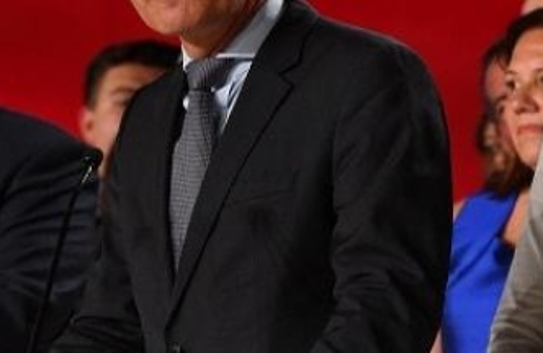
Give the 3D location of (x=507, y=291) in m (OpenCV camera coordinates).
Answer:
(0.31, 0.15, 5.53)

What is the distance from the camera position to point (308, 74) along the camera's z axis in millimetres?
5203

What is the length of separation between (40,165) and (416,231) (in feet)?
7.07

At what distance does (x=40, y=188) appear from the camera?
22.8 feet

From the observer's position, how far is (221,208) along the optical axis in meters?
5.11

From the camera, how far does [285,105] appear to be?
5172 millimetres

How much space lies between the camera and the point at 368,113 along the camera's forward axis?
5.05 metres

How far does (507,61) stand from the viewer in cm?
690

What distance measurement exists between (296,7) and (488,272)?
147 cm

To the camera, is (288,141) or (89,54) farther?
(89,54)

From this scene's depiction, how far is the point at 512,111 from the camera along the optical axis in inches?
266

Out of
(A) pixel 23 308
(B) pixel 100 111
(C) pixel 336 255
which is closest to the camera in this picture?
(C) pixel 336 255

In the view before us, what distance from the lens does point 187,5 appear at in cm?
535

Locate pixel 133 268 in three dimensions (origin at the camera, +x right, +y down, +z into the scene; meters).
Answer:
(-0.18, 0.12, 5.34)

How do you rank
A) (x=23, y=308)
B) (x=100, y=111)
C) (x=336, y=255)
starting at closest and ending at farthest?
(x=336, y=255) → (x=23, y=308) → (x=100, y=111)

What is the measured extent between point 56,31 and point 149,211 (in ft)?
12.9

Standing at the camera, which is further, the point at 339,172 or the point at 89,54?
the point at 89,54

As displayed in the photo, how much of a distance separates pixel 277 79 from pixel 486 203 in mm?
1888

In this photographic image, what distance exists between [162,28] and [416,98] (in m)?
0.45

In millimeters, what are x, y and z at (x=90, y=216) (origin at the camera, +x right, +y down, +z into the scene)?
(-304, 67, 7030)

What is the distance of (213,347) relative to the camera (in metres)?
5.07

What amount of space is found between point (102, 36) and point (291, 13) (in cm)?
375
